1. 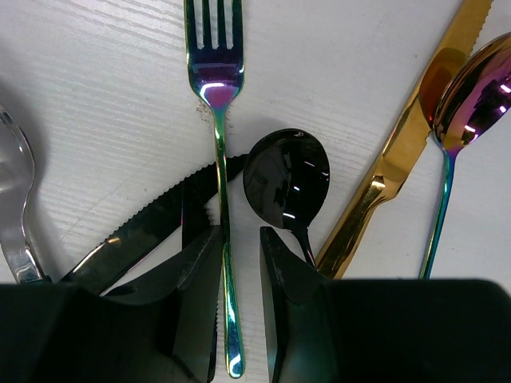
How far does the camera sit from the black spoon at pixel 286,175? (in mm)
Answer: 130
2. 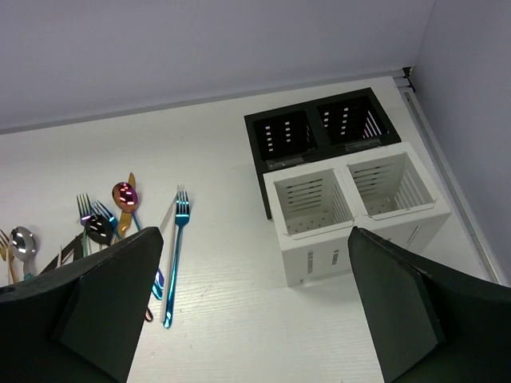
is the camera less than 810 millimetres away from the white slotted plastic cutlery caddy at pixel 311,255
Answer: yes
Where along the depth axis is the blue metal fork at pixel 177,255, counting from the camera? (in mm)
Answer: 491
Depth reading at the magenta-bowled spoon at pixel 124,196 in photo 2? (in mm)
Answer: 538
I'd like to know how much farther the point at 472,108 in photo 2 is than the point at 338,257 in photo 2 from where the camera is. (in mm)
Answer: 106
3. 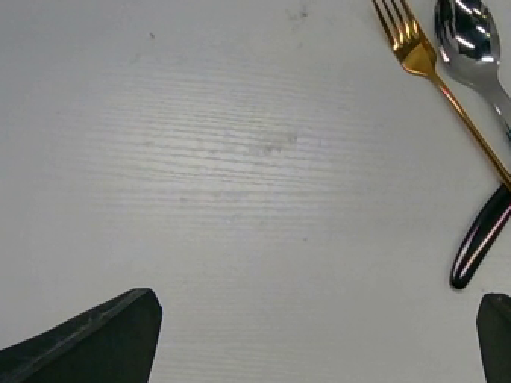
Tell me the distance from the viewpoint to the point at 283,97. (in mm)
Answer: 371
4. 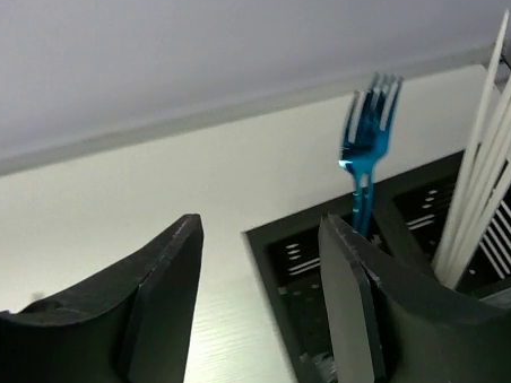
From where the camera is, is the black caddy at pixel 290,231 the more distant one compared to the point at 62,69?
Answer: no
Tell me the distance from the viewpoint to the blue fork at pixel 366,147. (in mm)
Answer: 285
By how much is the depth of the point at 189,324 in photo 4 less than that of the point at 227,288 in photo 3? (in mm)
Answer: 217
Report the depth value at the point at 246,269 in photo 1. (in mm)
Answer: 161
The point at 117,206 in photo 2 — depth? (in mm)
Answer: 558
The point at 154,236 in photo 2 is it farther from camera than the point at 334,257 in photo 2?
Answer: no
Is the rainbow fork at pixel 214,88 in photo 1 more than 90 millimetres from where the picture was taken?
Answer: yes
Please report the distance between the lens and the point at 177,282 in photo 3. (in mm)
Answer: 350
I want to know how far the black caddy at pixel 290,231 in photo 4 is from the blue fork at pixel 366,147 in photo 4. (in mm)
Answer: 75
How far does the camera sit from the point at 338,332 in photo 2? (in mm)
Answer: 403
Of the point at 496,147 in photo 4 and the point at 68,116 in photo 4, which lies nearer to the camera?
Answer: point at 496,147 in photo 4
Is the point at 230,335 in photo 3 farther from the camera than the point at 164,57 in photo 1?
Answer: yes
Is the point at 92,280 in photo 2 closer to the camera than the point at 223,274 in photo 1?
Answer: yes
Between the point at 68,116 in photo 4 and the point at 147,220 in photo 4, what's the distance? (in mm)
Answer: 161
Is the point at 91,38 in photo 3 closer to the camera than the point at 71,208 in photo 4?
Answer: yes
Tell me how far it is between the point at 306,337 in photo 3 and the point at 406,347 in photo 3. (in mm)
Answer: 59
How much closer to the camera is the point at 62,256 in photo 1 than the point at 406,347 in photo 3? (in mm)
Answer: 188
